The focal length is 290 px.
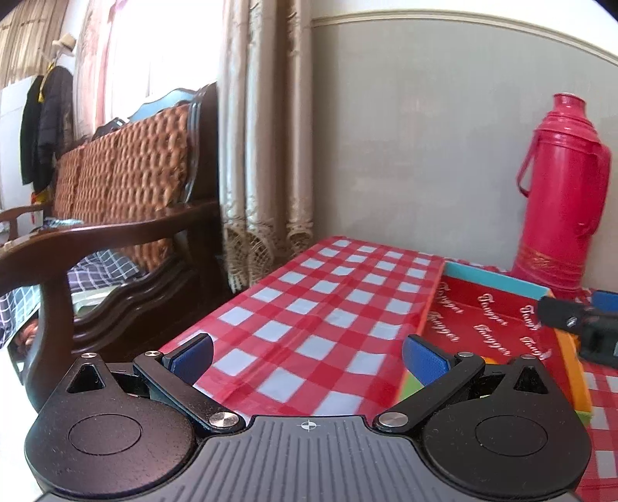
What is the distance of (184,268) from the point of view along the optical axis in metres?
0.682

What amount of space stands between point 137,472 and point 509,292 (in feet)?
1.387

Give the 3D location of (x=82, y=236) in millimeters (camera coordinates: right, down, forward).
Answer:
(-389, -52, 383)

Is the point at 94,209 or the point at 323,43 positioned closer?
the point at 323,43

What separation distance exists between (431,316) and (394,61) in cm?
52.8

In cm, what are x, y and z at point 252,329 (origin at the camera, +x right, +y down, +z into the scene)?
(-6.3, 7.2, 31.8)

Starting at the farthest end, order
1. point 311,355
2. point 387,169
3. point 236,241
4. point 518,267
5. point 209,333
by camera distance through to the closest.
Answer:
1. point 236,241
2. point 387,169
3. point 518,267
4. point 209,333
5. point 311,355

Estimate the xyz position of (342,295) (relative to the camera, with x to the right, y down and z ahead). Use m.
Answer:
(0.046, 0.039, 0.395)

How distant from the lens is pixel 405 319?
13.35 inches

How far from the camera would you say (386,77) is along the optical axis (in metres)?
0.509

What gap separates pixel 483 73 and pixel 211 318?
2.167ft

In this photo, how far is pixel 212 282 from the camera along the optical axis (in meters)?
0.717

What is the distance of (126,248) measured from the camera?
773mm

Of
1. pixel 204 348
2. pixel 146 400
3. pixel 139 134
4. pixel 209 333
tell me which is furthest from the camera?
pixel 139 134

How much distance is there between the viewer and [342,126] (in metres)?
0.596

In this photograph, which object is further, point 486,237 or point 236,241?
point 236,241

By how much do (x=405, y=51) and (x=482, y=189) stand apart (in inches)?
13.41

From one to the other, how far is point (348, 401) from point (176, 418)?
0.196 meters

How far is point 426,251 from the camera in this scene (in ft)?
1.953

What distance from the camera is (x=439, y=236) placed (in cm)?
57.2

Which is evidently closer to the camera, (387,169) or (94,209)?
(387,169)

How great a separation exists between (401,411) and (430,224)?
0.578 metres

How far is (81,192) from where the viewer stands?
40.21 inches
